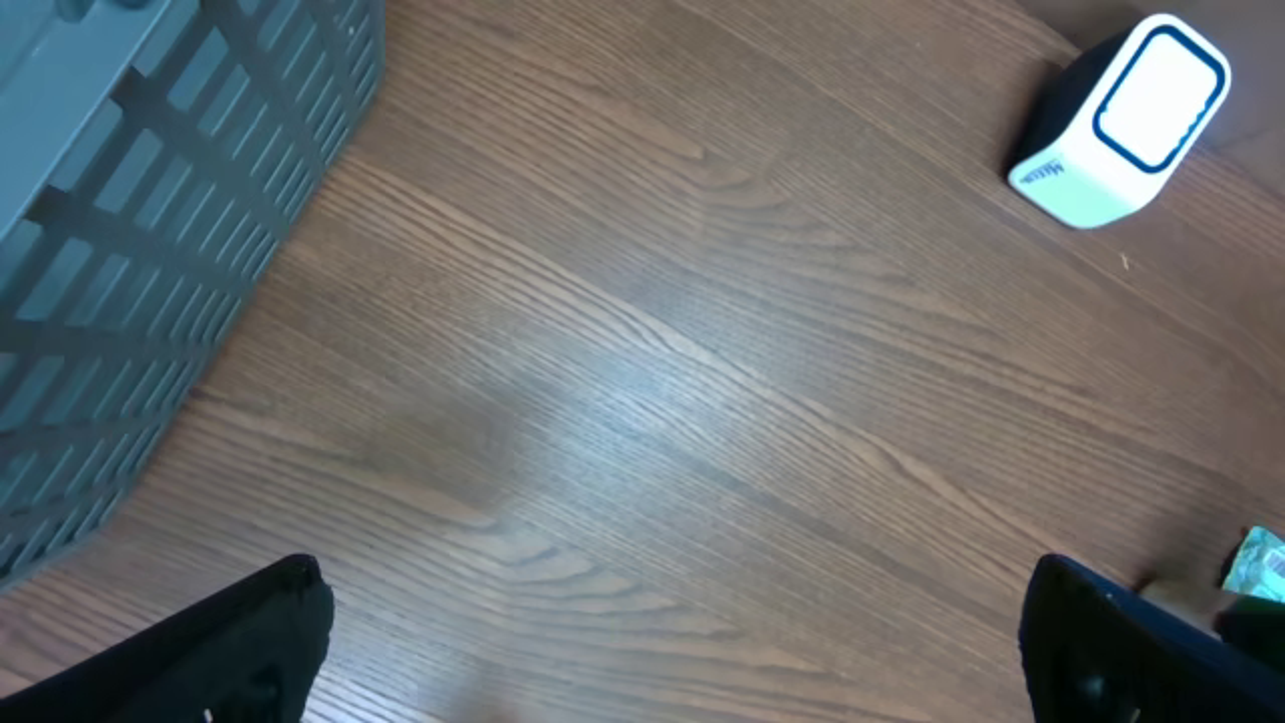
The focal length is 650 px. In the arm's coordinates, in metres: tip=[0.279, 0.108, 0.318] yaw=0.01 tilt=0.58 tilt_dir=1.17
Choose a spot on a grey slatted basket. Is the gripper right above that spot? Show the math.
Grey slatted basket: at (175, 129)
Spot straight below the gripper: (511, 451)
Gap right in the picture ≈ -0.113 m
Gap up in the picture ≈ 0.110 m
Picture right, in the arm's axes = (cos(yaw), sin(yaw)) = (cos(0.01), sin(0.01)) = (1.000, 0.010)
Picture up, in the arm's axes = (-sin(yaw), cos(yaw)) = (-0.010, 1.000)
Move = gap right × picture right + gap up × picture up = -0.113 × (1.000, 0.010) + 0.110 × (-0.010, 1.000) = (-0.114, 0.109) m
New position = tip + move = (0.279, 0.108) + (-0.114, 0.109) = (0.165, 0.217) m
Length of the move = √((-0.114)² + 0.109²) = 0.158 m
Lined up (within 0.02 m)? 0.158 ≥ 0.02, so no
